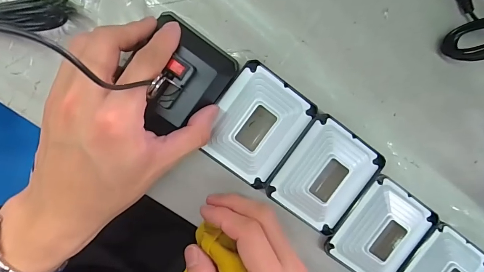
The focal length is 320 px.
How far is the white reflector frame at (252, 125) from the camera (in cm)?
24.5
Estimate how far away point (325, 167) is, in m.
0.244
